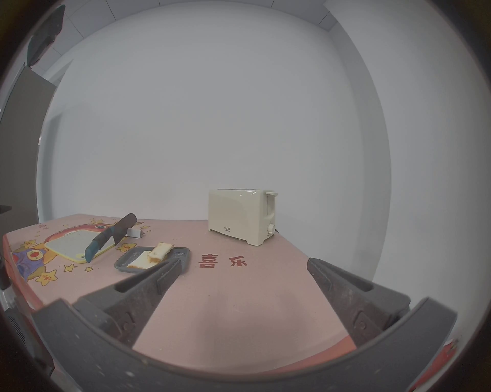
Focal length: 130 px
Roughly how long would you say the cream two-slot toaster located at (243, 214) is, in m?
0.236 meters
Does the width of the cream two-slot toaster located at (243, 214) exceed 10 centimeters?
Yes
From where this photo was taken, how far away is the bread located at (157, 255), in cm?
23.9 centimeters
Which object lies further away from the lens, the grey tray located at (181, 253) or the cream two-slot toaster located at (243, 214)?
The cream two-slot toaster
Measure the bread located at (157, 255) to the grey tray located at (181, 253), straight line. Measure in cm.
6.5 centimeters
